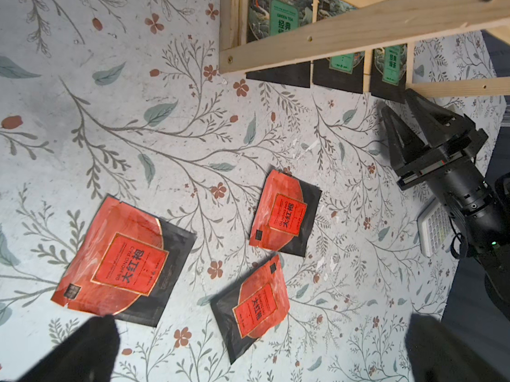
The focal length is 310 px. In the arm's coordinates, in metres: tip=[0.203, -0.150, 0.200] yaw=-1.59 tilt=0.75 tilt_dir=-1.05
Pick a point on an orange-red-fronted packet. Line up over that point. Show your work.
Orange-red-fronted packet: at (126, 266)
Where the gripper would land: (110, 204)
Error right in the image ≈ 0.009 m
Error up in the image ≈ -0.049 m
Image right, in the arm's axes = (cos(yaw), sin(yaw)) = (cos(-1.59), sin(-1.59)) = (-0.019, -1.000)
Image up, in the arm's axes = (-sin(yaw), cos(yaw)) = (1.000, -0.019)
Move = error right · image right + error up · image up = 0.009 · (-0.019, -1.000) + (-0.049) · (1.000, -0.019) = (-0.049, -0.008) m
New position = tip + move = (0.203, -0.150) + (-0.049, -0.008) = (0.154, -0.158) m
Length of the move = √((-0.049)² + (-0.008)²) = 0.050 m
Lined up before moving (within 0.02 m)? 0.050 ≥ 0.02, so no
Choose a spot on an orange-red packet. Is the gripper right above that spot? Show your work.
Orange-red packet: at (291, 198)
Where the gripper would land: (110, 204)
Error right in the image ≈ 0.186 m
Error up in the image ≈ -0.022 m
Image right, in the arm's axes = (cos(yaw), sin(yaw)) = (cos(-1.59), sin(-1.59)) = (-0.019, -1.000)
Image up, in the arm's axes = (-sin(yaw), cos(yaw)) = (1.000, -0.019)
Move = error right · image right + error up · image up = 0.186 · (-0.019, -1.000) + (-0.022) · (1.000, -0.019) = (-0.026, -0.186) m
New position = tip + move = (0.203, -0.150) + (-0.026, -0.186) = (0.177, -0.336) m
Length of the move = √((-0.026)² + (-0.186)²) = 0.188 m
Lined up (within 0.02 m)? 0.188 ≥ 0.02, so no
